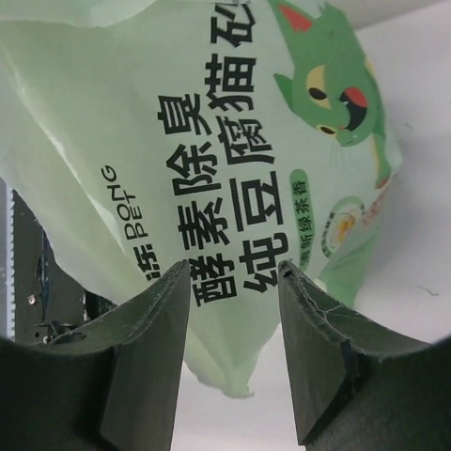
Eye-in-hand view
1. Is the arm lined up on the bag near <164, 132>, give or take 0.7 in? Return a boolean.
False
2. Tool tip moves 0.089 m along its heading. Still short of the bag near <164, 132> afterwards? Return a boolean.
False
